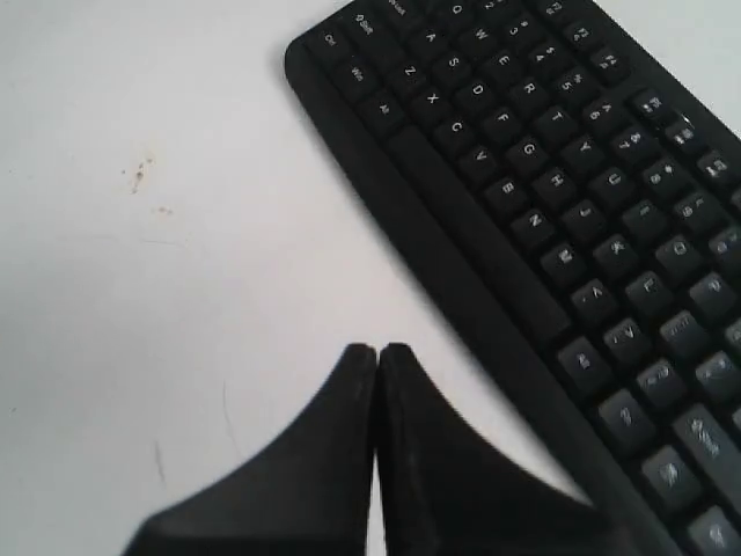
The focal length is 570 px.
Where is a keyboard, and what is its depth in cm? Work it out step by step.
Position in the image: (547, 178)
Endpoints: (462, 338), (733, 135)
Size in the image = √((733 - 462)² + (338 - 135)²) = 339 px
Real size ≈ 14.4 cm
Distance from the camera = focal length × real size / size in the image = 570 × 14.4 / 339 = 24.2 cm
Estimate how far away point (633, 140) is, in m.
0.25
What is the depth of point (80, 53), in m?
0.32
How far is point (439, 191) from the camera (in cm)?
25.3
